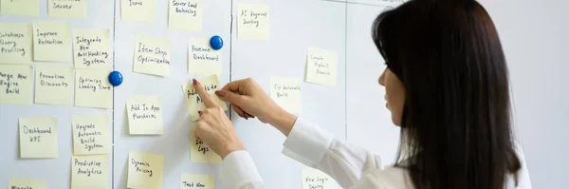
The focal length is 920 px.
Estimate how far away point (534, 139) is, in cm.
211.5
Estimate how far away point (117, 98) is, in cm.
165.5
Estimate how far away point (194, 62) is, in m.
1.720
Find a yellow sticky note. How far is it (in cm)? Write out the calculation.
Location: (197, 100)
Edge pixels: (188, 108), (218, 82)
Size in pixels = √((218 − 188)² + (108 − 82)²) = 40 px
Actual size ≈ 7.5 cm
Depth = focal length × actual size / size in pixels = 920 × 7.5 / 40 = 172.5 cm
